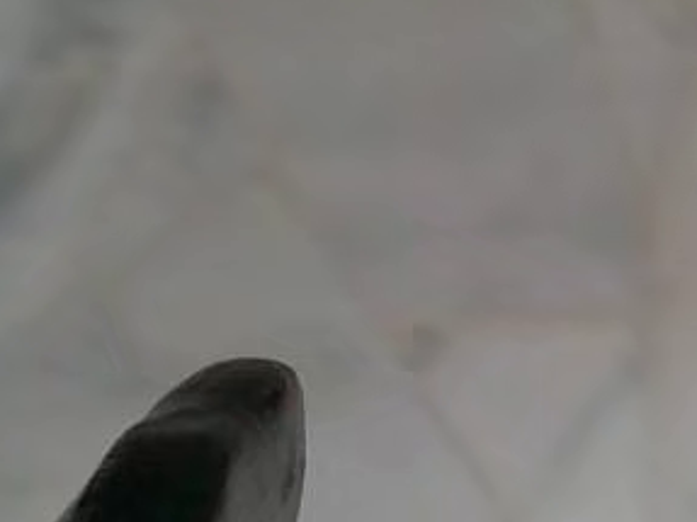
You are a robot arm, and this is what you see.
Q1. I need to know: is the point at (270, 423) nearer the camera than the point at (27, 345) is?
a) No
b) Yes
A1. b) Yes

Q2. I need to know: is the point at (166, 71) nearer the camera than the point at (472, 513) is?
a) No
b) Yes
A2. a) No

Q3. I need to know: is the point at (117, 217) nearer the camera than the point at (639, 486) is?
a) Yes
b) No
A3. b) No

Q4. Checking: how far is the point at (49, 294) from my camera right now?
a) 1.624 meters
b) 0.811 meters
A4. b) 0.811 meters

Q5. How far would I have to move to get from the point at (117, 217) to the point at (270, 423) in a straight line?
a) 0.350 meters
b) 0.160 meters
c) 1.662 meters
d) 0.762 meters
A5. d) 0.762 meters

